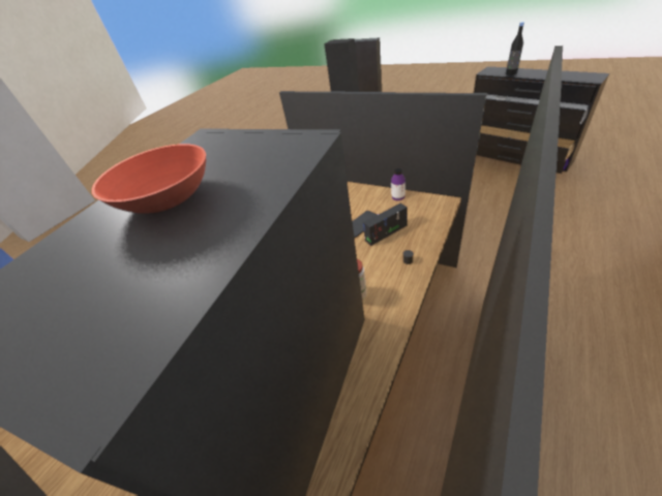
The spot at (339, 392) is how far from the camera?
around 79 centimeters
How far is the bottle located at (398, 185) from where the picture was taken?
around 129 centimeters
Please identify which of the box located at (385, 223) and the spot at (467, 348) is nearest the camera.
the box located at (385, 223)
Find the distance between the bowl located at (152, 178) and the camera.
around 50 centimeters
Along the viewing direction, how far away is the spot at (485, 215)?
around 210 centimeters
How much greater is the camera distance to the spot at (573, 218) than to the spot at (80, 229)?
around 152 centimeters
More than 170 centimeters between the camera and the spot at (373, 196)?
no
